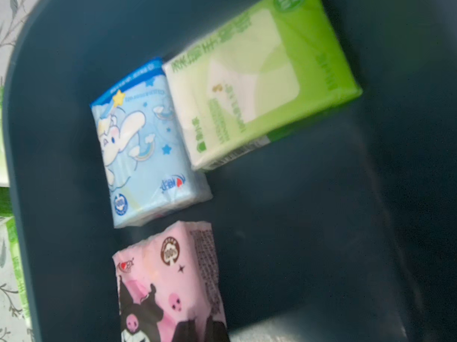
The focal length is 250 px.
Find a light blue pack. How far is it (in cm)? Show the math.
Location: (154, 184)
Edges: (115, 84), (164, 214)
Size in pixels = √((164 - 115)² + (214 - 84)²) = 139 px
True size ≈ 7.1 cm
Depth = focal length × true size / size in pixels = 250 × 7.1 / 139 = 12.8 cm
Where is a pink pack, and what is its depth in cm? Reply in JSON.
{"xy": [167, 268], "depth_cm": 9.6}
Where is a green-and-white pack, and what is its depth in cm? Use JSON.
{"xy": [264, 72], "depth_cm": 10.2}
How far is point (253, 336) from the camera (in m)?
0.13
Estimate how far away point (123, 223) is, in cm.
13.3
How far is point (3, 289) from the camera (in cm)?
23.2
